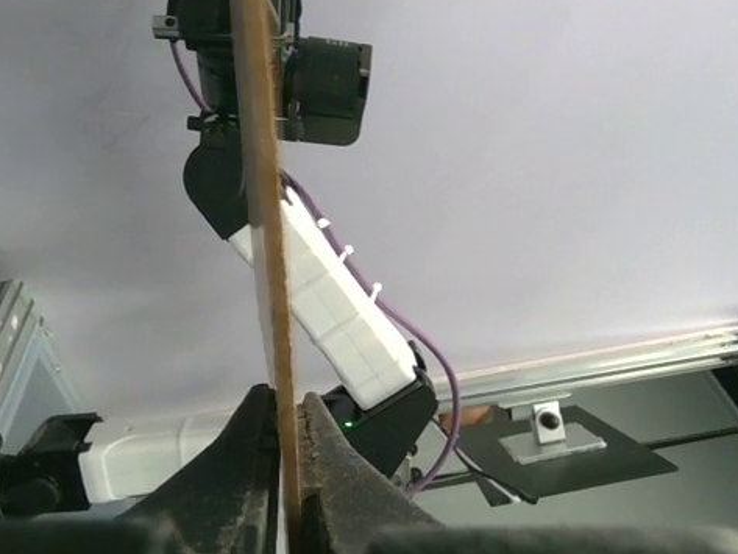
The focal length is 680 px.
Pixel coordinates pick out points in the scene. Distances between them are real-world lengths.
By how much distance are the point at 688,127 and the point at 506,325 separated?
12.38 inches

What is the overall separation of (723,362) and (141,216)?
2.609 ft

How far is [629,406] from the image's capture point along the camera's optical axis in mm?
3442

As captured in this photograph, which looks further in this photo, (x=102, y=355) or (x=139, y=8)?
(x=102, y=355)

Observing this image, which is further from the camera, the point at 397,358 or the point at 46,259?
the point at 46,259

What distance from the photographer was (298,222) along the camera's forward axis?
1.643ft

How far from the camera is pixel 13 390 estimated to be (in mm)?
720

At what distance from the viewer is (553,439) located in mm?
987

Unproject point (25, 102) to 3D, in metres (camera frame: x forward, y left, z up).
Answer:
(0.647, 0.342, 0.175)

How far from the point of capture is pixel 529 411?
986 mm

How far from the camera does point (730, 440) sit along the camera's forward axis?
328.3 centimetres

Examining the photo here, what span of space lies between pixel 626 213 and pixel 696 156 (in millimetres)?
92

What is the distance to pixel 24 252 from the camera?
75.3 cm

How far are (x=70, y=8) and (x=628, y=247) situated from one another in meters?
0.675

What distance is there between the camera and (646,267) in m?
0.884

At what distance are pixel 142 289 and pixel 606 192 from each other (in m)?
0.557

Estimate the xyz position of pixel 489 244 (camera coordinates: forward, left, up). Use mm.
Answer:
(827, -141, 38)

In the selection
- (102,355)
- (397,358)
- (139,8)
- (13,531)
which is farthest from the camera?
(102,355)

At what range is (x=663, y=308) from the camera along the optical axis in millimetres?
935

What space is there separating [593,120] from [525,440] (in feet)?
1.528

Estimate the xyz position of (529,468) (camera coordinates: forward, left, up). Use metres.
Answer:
(0.928, -0.216, -0.261)

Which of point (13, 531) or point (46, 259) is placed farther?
point (46, 259)

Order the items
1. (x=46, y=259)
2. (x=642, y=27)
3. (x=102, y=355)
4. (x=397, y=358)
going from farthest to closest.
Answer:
1. (x=102, y=355)
2. (x=46, y=259)
3. (x=642, y=27)
4. (x=397, y=358)
